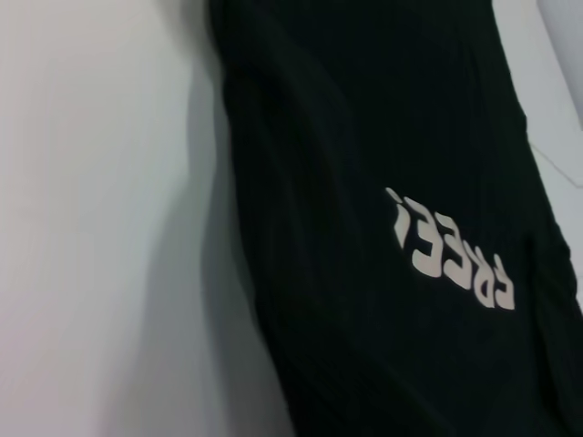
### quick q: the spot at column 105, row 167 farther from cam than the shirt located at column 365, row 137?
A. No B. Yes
A.

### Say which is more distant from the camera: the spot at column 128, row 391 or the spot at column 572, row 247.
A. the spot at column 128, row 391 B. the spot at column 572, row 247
B.

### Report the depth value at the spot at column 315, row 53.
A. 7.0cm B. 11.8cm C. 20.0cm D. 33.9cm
D.

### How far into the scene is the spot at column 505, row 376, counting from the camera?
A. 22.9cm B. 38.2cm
B.

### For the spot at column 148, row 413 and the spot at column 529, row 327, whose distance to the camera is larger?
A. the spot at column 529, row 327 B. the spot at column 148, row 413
A.

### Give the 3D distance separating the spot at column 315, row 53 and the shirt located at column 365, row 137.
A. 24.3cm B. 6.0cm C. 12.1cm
B.

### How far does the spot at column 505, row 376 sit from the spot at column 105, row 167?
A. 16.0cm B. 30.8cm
B.

